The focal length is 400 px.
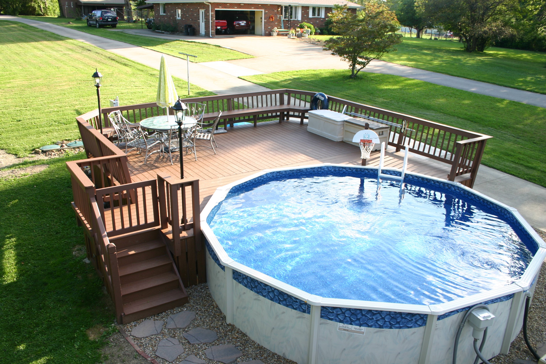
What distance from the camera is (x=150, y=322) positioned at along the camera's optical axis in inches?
199

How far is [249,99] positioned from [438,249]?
10530 millimetres

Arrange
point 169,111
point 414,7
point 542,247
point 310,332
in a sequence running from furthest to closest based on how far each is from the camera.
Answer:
point 414,7
point 169,111
point 542,247
point 310,332

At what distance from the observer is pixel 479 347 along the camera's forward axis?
178 inches

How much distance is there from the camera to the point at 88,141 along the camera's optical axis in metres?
7.89

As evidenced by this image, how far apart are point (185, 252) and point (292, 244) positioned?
5.22 feet

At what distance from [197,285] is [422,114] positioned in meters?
11.3

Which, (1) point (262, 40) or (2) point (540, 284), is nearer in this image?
(2) point (540, 284)

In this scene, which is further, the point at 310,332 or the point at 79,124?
the point at 79,124

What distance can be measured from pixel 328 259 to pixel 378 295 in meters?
0.95

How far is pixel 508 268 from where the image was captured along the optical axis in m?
5.73

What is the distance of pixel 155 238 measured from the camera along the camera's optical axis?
5.90 metres

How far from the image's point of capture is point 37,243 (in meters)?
6.43

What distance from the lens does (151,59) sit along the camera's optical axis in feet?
68.9

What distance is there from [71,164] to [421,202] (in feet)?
19.8

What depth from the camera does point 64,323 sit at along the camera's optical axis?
4887 millimetres

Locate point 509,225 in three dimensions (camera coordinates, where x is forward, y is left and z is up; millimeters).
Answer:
(6840, -4001, -731)

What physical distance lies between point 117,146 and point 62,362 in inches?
228

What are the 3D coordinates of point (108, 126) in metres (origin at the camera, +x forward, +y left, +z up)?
(9.49, 3.86, 1.31)

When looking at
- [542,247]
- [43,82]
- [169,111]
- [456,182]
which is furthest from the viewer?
[43,82]

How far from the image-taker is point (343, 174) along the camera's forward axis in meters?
8.61

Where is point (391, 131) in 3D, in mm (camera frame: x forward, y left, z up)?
(11453, -3361, 1440)

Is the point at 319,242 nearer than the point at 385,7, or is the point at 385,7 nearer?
the point at 319,242
